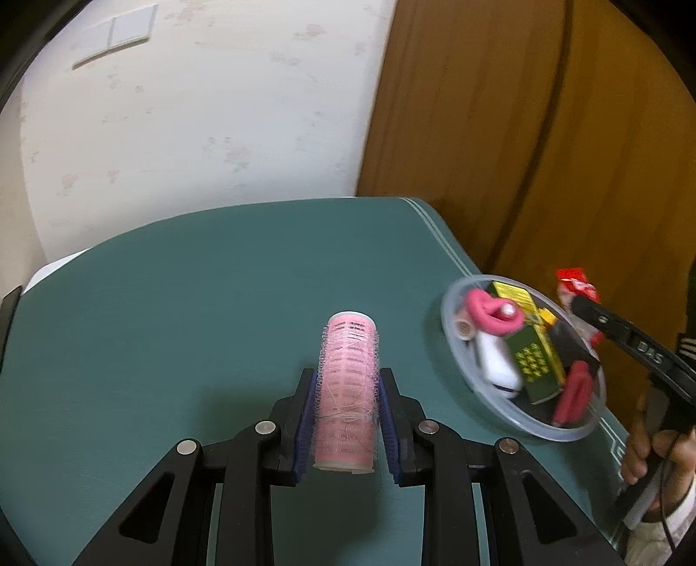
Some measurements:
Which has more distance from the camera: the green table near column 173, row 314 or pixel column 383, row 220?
pixel column 383, row 220

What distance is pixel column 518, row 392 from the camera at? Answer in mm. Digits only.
201

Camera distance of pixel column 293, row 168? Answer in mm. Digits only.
548

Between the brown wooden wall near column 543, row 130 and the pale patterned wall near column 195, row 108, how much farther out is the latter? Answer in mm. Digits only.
115

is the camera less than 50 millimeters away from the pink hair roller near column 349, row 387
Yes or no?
No

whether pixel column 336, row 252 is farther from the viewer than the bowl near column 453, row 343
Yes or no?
Yes

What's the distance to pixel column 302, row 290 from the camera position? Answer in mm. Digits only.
274

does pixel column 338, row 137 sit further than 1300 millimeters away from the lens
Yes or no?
No

